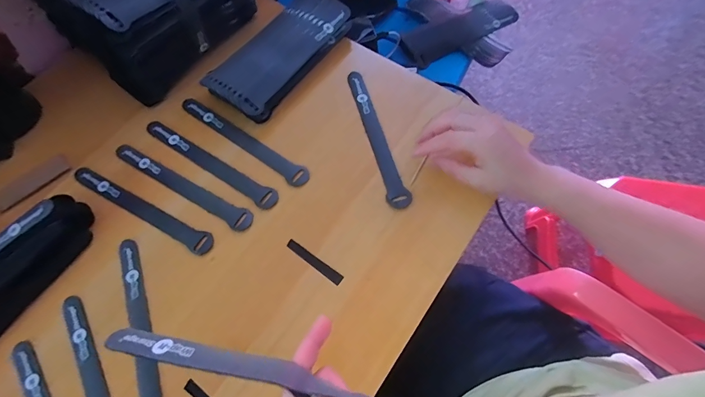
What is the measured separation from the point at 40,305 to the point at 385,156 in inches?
16.14

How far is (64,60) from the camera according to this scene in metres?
0.556

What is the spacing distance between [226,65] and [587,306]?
0.509 m

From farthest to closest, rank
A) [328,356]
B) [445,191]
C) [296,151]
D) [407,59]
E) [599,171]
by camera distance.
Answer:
[599,171] → [407,59] → [296,151] → [445,191] → [328,356]

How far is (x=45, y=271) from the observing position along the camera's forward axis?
385 mm

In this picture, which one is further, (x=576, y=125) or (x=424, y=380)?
(x=576, y=125)

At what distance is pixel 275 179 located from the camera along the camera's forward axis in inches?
16.80

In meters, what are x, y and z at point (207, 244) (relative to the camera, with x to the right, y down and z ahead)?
(-0.160, 0.051, 0.398)

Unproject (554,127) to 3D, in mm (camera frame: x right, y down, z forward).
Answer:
(627, -221, 1115)

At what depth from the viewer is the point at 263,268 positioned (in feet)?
1.257

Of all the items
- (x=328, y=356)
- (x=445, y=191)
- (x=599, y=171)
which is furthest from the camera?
(x=599, y=171)

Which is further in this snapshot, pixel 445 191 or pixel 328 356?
pixel 445 191

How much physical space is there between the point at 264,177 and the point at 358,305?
185mm

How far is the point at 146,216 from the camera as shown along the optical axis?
41.9 cm

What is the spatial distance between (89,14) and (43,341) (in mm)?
348

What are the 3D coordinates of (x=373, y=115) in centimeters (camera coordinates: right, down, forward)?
(2.7, -10.6, 45.9)

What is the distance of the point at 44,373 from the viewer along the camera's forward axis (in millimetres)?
355

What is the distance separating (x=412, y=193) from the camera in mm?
409

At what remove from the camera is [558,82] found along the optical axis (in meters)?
1.220

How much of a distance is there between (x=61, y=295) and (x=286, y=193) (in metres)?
0.262

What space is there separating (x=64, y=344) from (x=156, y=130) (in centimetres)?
26.2

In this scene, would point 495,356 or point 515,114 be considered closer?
point 495,356

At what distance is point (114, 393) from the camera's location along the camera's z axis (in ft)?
1.128
